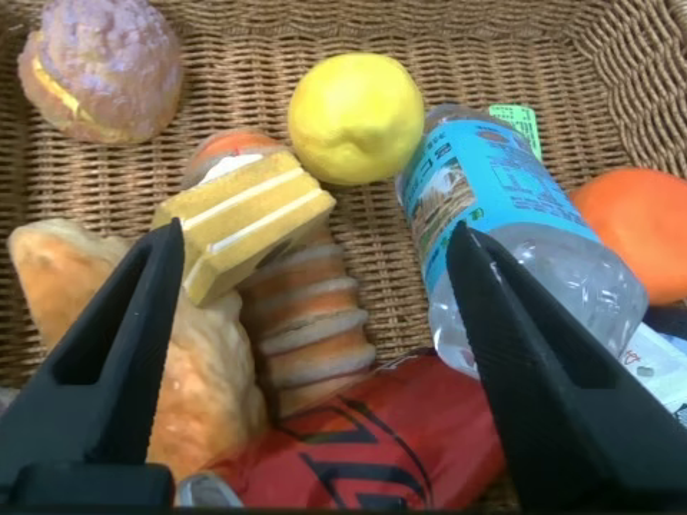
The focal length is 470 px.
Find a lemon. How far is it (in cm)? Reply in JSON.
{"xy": [355, 118], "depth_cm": 20.3}
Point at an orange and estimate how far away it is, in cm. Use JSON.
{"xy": [654, 233], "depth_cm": 22.0}
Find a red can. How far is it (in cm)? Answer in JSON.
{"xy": [382, 451], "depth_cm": 14.2}
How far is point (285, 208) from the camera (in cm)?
17.9
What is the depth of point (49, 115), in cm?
23.1
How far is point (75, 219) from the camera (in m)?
0.25
